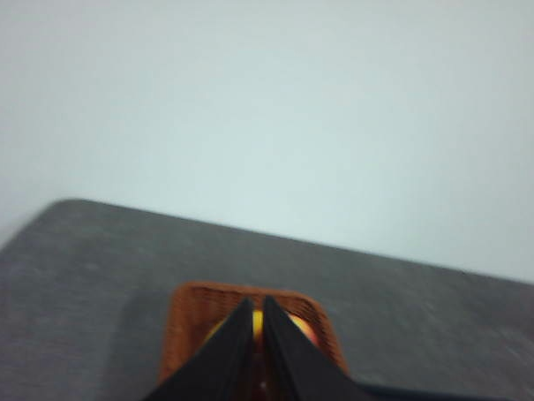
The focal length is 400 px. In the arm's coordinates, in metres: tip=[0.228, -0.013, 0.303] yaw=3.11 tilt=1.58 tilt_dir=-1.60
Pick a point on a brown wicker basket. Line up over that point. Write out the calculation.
Brown wicker basket: at (201, 304)
Where the gripper would land: below the picture
Error right in the picture ≈ -0.026 m
Error up in the picture ≈ 0.319 m
Picture right, in the arm's axes = (cos(yaw), sin(yaw)) = (cos(3.11), sin(3.11)) = (-1.000, 0.032)
Picture up, in the arm's axes = (-sin(yaw), cos(yaw)) = (-0.032, -1.000)
Move = error right * picture right + error up * picture up = -0.026 * (-1.000, 0.032) + 0.319 * (-0.032, -1.000) = (0.016, -0.320) m
New position = tip + move = (0.228, -0.013) + (0.016, -0.320) = (0.244, -0.333) m
Length of the move = sqrt(0.016^2 + (-0.320)^2) = 0.320 m
Lined up before moving (within 0.02 m)? 0.320 >= 0.02, so no
